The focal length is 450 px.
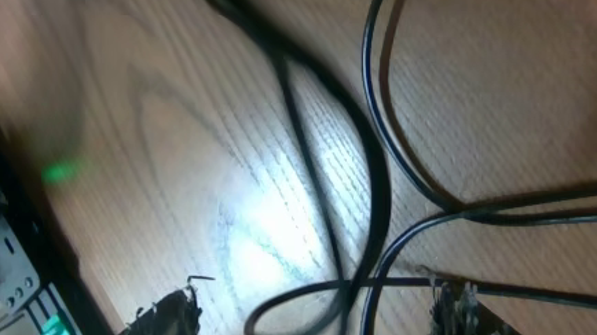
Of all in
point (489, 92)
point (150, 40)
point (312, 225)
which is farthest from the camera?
point (150, 40)

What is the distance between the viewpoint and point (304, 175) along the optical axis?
10.32 inches

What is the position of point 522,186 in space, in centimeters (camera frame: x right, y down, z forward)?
(10.6, 0.9, 20.9)

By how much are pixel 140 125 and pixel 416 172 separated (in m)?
0.195

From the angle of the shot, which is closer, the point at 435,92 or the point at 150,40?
the point at 435,92

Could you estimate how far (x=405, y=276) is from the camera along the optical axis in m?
0.243

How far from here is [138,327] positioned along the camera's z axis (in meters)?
0.078

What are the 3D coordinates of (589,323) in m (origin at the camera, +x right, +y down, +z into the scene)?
(0.136, 0.073, 0.205)

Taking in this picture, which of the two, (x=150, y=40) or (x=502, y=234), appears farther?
(x=150, y=40)

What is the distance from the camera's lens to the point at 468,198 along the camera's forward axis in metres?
0.222

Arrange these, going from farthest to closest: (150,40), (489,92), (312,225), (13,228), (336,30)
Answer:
(13,228), (150,40), (312,225), (336,30), (489,92)

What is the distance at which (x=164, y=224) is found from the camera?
0.321 m

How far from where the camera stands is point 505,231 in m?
0.216

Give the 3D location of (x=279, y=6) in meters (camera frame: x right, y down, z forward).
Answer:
(-0.010, -0.091, 0.253)

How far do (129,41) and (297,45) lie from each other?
0.131m

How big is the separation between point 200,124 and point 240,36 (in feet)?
0.207

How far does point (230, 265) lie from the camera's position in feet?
0.982

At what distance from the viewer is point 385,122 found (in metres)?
0.235

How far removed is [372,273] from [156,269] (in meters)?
0.169

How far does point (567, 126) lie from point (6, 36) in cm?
41.4

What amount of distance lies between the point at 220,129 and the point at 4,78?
231mm

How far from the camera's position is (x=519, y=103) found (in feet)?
0.672

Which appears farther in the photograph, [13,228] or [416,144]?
[13,228]
